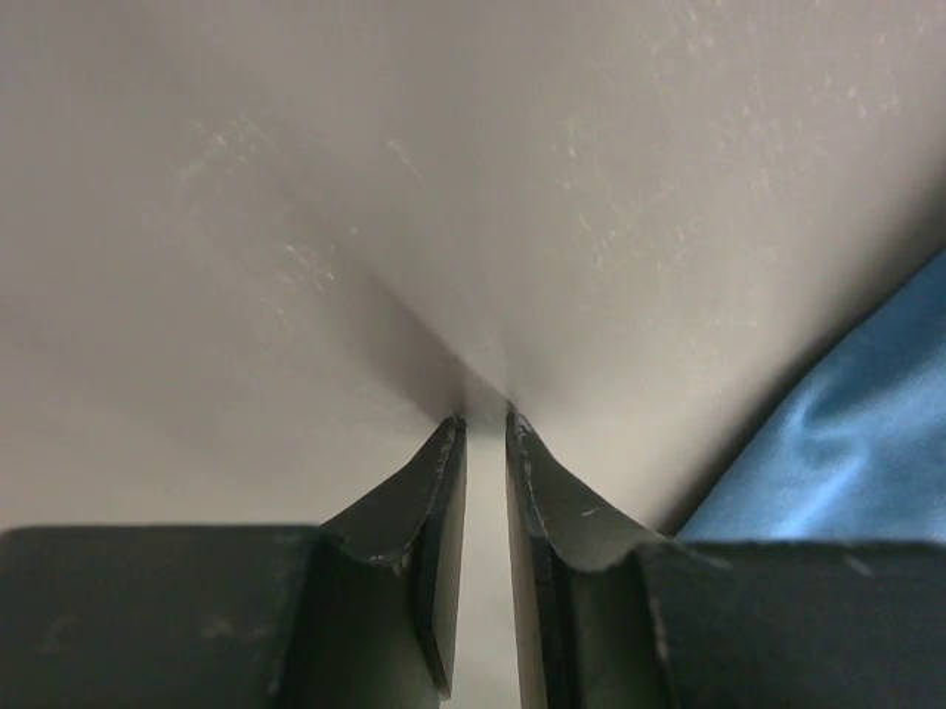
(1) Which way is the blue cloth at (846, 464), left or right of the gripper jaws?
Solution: right
